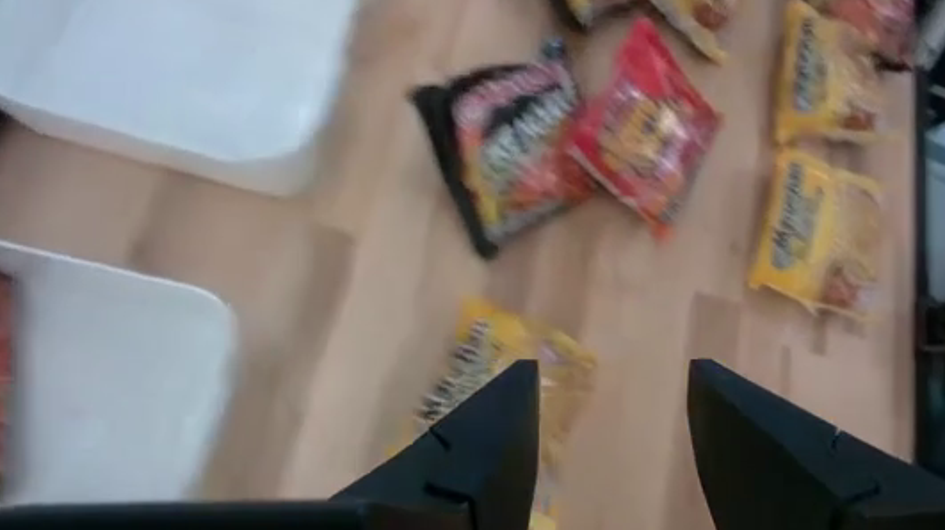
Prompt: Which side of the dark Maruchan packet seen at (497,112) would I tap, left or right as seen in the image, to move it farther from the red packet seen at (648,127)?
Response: right

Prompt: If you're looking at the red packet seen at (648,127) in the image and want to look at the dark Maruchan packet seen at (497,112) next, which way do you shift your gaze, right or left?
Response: left

